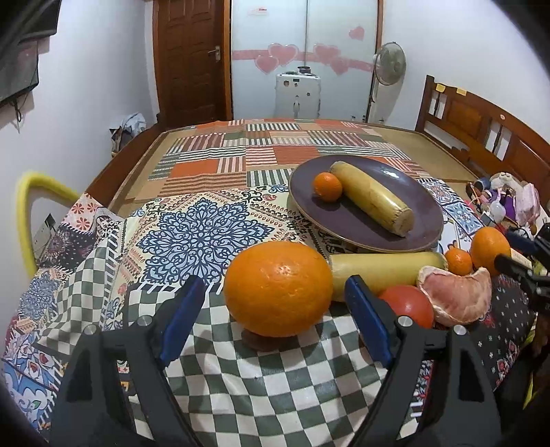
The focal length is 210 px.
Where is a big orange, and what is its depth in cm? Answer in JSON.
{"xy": [277, 284], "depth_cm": 10.0}
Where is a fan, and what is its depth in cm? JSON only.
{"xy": [390, 62], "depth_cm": 116.9}
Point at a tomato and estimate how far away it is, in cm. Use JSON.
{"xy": [405, 300], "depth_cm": 10.4}
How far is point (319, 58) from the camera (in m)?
1.55
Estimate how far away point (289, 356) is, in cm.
12.2
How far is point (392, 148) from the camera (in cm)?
93.9
